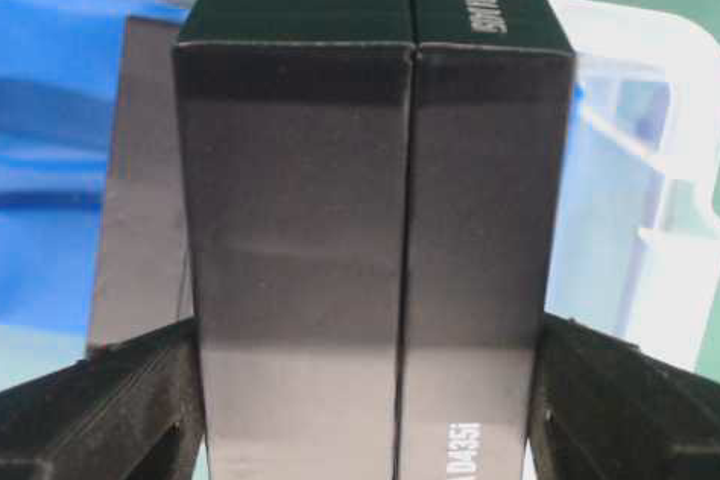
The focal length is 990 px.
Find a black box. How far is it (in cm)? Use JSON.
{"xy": [293, 49], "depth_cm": 11.5}
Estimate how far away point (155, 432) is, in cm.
12.8
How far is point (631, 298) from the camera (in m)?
0.296
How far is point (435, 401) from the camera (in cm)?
14.9
